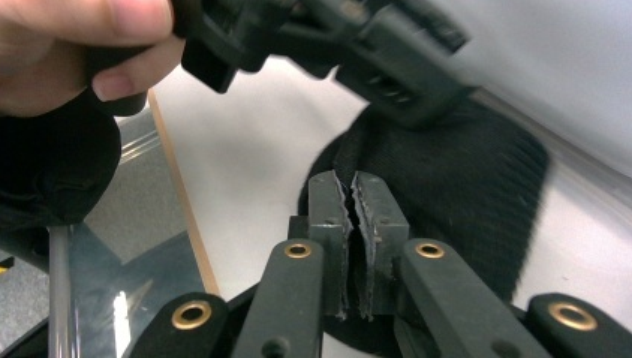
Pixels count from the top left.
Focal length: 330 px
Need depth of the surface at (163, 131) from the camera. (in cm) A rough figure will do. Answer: Approx. 21 centimetres.
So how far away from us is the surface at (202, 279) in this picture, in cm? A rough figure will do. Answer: Approx. 15 centimetres.
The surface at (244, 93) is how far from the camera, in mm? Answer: Approx. 220 millimetres.
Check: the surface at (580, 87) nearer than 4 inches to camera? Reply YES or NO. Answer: NO.
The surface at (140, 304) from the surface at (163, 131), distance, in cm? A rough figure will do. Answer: Approx. 11 centimetres.
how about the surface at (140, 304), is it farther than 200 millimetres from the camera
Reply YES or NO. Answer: NO.
